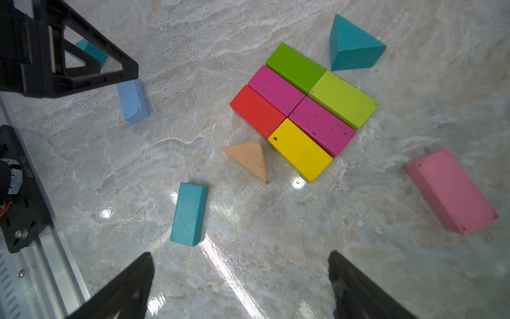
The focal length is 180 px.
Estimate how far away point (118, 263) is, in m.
0.22
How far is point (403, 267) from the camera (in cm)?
15.7
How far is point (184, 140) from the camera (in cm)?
22.9
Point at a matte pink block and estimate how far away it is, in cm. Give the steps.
Location: (324, 127)
Edge pixels: (297, 105), (346, 145)
Span in the image = sqrt((346 - 297)^2 + (145 - 105)^2) = 63 px
True span: about 6.1 cm
Depth = focal length * true span / span in the image = 180 * 6.1 / 63 = 17.4 cm
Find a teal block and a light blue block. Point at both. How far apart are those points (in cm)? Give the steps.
Teal block: pixel (188, 217), depth: about 19.6 cm
Light blue block: pixel (131, 97), depth: about 23.9 cm
Difference across the image: about 16.3 cm
Depth difference = 23.9 - 19.6 = 4.3 cm
Distance = sqrt(difference across the image^2 + depth difference^2) = sqrt(16.3^2 + 4.3^2) = 16.9 cm
